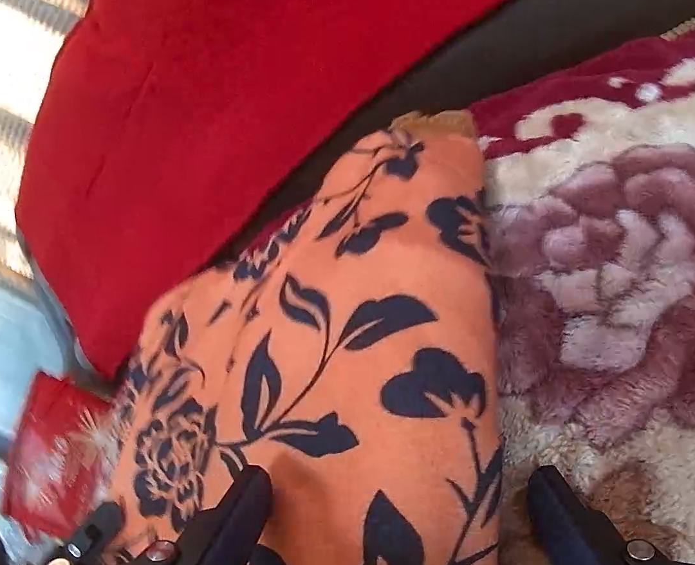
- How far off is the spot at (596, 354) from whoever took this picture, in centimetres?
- 11.1 cm
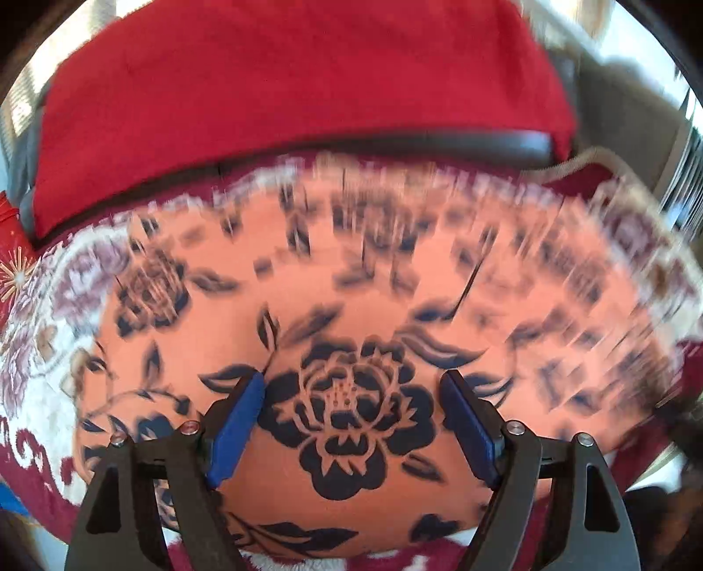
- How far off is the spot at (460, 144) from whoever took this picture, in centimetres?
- 38.6 cm
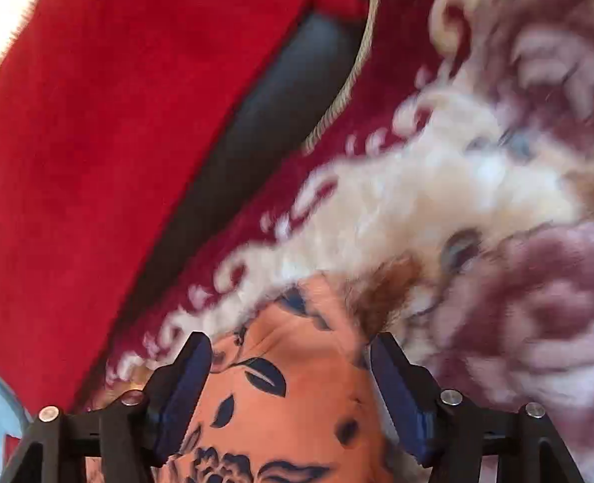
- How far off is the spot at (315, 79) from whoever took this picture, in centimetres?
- 31.2 cm
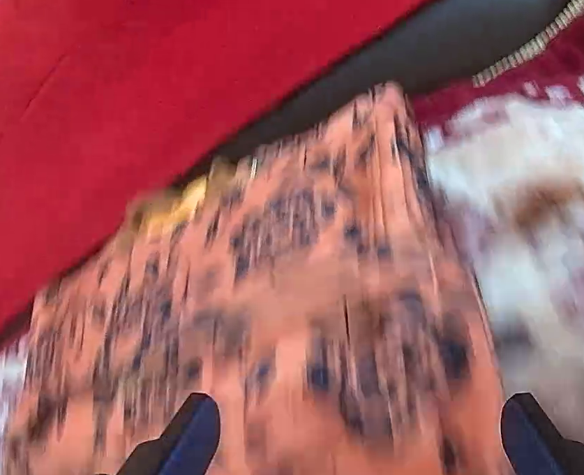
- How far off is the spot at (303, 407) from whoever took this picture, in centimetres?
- 18.0 cm
